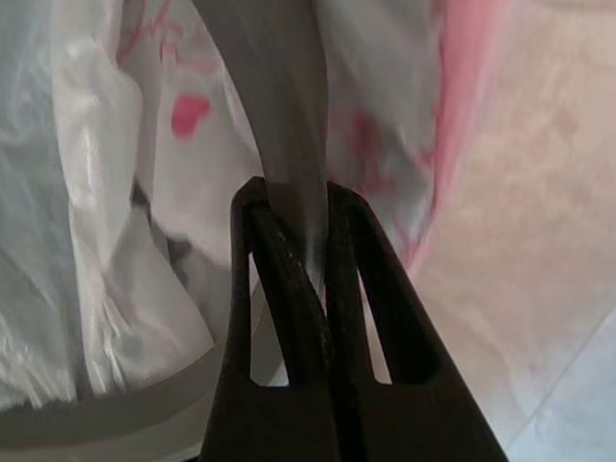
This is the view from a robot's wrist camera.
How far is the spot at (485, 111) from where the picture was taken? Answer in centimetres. 41.8cm.
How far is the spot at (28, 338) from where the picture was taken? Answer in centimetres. 20.0cm.
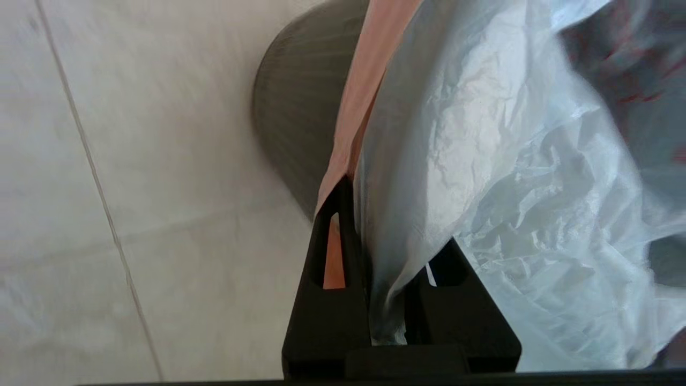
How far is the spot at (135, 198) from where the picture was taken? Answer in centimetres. 33.6cm.
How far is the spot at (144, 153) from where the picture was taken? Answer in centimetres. 33.3cm.
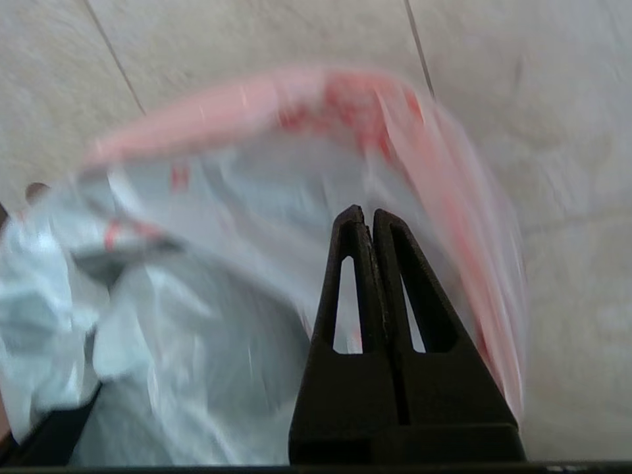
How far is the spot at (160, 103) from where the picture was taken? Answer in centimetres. 46.5cm.
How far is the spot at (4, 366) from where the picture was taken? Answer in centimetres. 21.8cm.
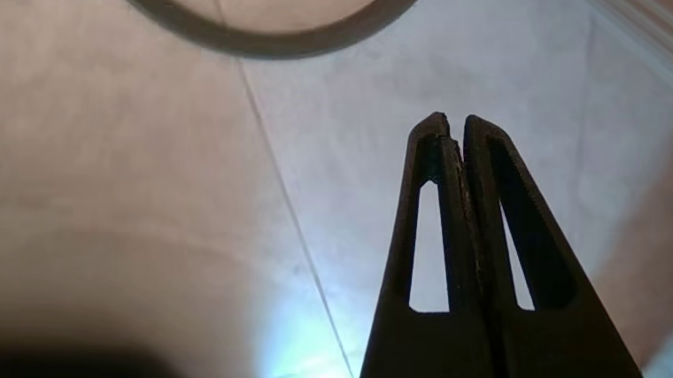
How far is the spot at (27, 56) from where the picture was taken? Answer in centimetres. 40.7cm.
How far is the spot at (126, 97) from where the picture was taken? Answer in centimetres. 44.1cm.
